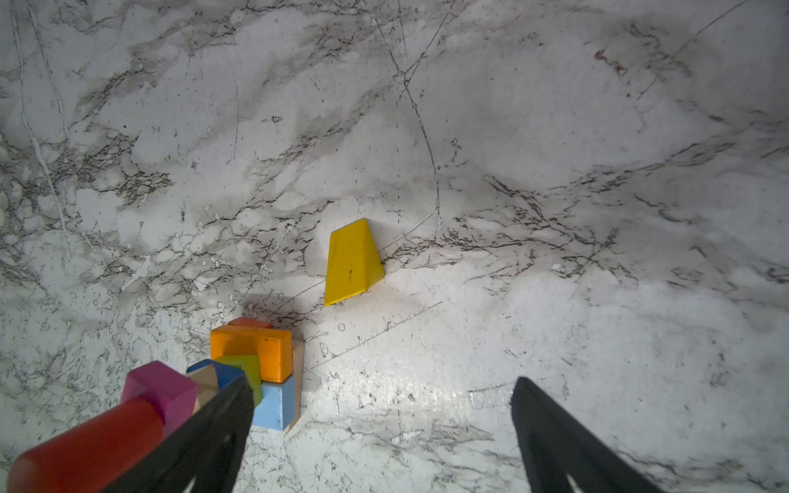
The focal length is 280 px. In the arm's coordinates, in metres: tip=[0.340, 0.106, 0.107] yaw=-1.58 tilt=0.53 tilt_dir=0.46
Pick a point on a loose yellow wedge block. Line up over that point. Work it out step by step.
Loose yellow wedge block: at (352, 262)
Spot straight below the gripper: (417, 317)
Offset right in the image ~ -0.036 m
Offset up in the image ~ 0.037 m
Image right, in the arm's axes = (cos(yaw), sin(yaw)) = (cos(-1.58), sin(-1.58)) = (-0.009, -1.000)
Image up, in the arm's axes = (-sin(yaw), cos(yaw)) = (1.000, -0.009)
Move = offset right * image right + offset up * image up = -0.036 * (-0.009, -1.000) + 0.037 * (1.000, -0.009) = (0.037, 0.036) m
Target = tip + move = (0.340, 0.106) + (0.037, 0.036) = (0.377, 0.142) m
Distance to move = sqrt(0.037**2 + 0.036**2) = 0.052 m
Lined up already (within 0.02 m)? 0.052 >= 0.02, so no
